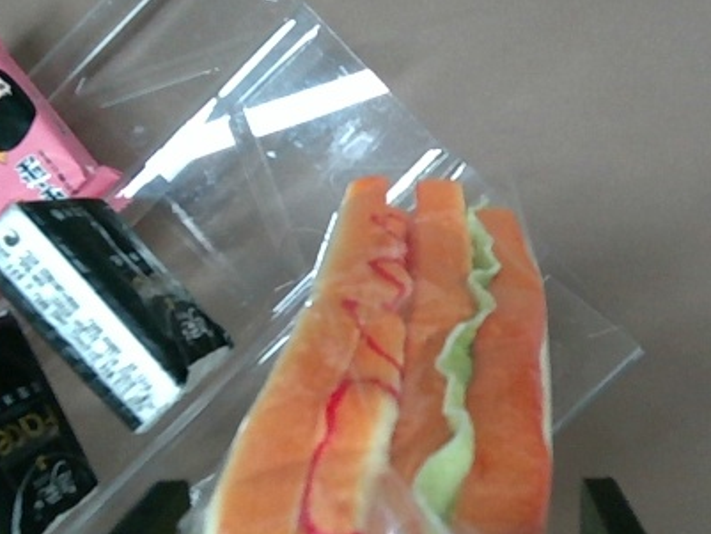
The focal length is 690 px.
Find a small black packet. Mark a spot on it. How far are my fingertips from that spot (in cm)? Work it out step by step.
Where the fingertips would meet: at (392, 488), depth: about 15.5 cm
Small black packet: at (66, 259), depth: about 19.8 cm
Ahead = object depth - fingertip depth = 19.8 - 15.5 = 4.3 cm
Right of the fingertips: about -9.8 cm
Down from the fingertips: about -5.1 cm
Total distance = sqrt(ahead^2 + right^2 + down^2) = sqrt(4.3^2 + (-9.8)^2 + (-5.1)^2) = 11.9 cm
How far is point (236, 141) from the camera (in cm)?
33.7
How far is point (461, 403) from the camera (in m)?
0.109
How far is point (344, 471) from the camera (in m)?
0.099
